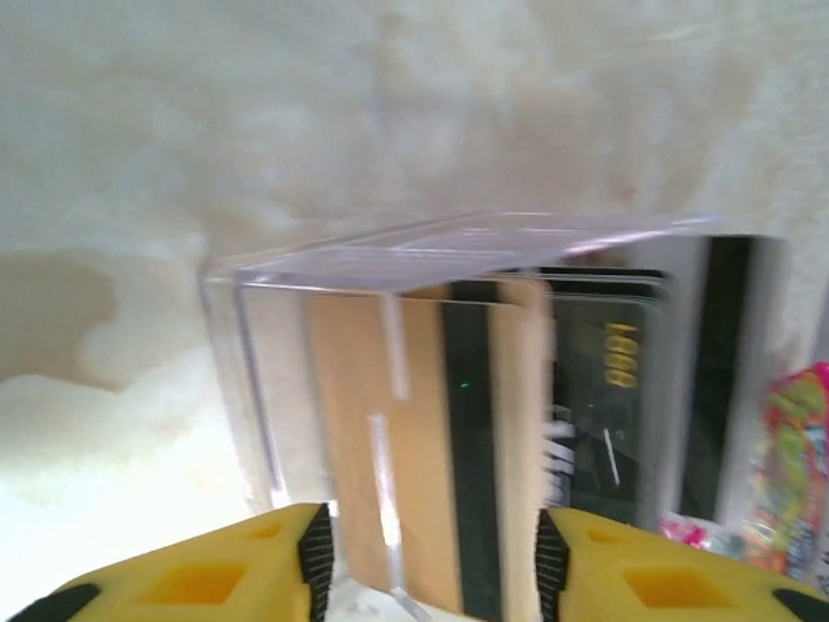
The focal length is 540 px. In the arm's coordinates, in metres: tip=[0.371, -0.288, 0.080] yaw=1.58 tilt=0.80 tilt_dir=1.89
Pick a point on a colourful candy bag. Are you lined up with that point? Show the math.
Colourful candy bag: pixel (804, 406)
Going straight down, the gripper lands at: (263, 428)
Gap right in the picture ≈ 0.374 m
Gap up in the picture ≈ -0.078 m (measured in the arm's xy plane; from this camera angle, the point appears above the landing spot)
Picture right, in the arm's axes = (cos(yaw), sin(yaw)) = (cos(1.58), sin(1.58)) = (-0.009, 1.000)
Picture up, in the arm's axes = (-sin(yaw), cos(yaw)) = (-1.000, -0.009)
Move = gap right · picture right + gap up · picture up = 0.374 · (-0.009, 1.000) + (-0.078) · (-1.000, -0.009) = (0.075, 0.375) m
Target = tip + move = (0.371, -0.288) + (0.075, 0.375) = (0.446, 0.087) m
Length of the move = √(0.075² + 0.375²) = 0.382 m
Lined up (within 0.02 m)? 0.382 ≥ 0.02, so no
